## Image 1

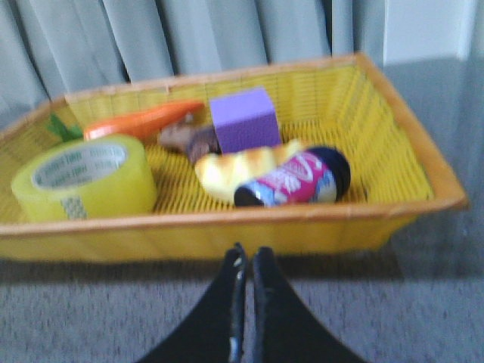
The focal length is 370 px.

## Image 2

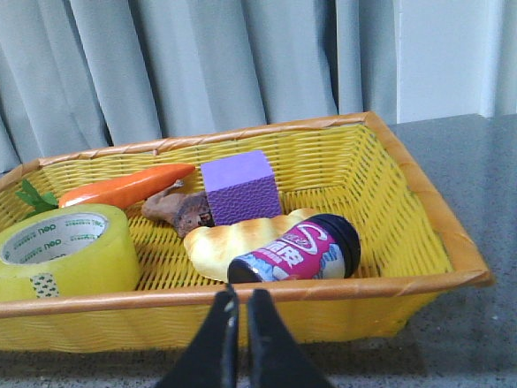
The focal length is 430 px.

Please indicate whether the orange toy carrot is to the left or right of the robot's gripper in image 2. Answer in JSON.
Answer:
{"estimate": "left"}
